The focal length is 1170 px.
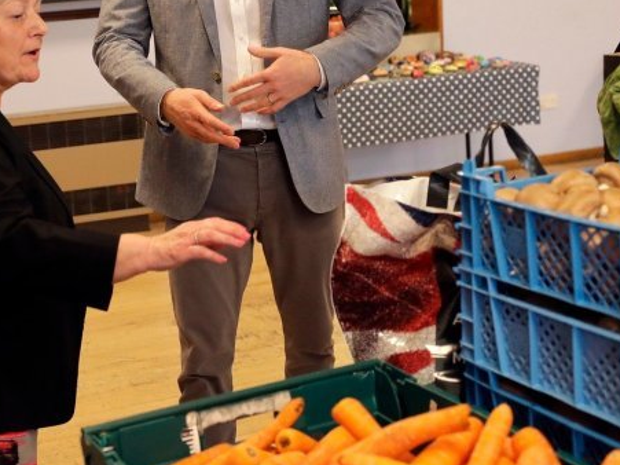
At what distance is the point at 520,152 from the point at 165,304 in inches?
127

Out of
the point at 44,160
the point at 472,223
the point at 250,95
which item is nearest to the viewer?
the point at 472,223

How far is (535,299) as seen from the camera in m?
1.62

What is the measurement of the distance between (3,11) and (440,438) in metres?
1.04

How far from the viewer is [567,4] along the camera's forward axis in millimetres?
7972

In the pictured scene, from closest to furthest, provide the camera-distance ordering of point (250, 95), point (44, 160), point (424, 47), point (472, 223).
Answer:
point (472, 223), point (250, 95), point (44, 160), point (424, 47)

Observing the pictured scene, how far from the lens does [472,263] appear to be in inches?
67.2

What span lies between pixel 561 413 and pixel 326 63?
3.56ft

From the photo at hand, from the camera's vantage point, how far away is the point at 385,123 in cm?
649

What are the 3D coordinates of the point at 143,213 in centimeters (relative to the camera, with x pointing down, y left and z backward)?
(-11, 96, -666)

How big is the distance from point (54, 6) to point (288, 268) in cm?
423

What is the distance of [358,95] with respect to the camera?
6.37 metres

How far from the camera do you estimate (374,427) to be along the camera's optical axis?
1610 mm

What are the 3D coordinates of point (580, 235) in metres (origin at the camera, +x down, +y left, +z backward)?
(0.00, -0.34, -1.49)

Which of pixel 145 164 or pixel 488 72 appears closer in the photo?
pixel 145 164

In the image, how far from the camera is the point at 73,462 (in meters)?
3.58

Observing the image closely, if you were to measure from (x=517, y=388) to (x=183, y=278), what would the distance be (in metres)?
1.09

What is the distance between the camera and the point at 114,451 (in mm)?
1643

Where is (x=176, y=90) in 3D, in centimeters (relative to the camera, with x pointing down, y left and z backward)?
(-29, 27, -235)

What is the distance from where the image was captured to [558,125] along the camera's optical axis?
8095 mm

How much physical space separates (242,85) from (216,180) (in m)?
0.35

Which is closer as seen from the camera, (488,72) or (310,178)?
(310,178)

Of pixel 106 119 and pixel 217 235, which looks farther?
pixel 106 119
